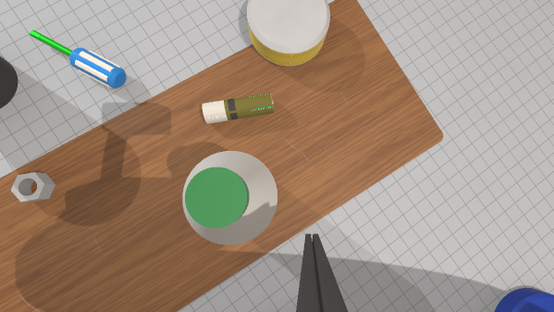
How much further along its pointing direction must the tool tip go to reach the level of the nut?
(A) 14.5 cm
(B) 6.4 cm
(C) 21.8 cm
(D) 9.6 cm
A
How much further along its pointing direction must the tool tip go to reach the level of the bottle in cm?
1.9 cm
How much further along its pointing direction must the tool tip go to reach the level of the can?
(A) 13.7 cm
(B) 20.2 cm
B
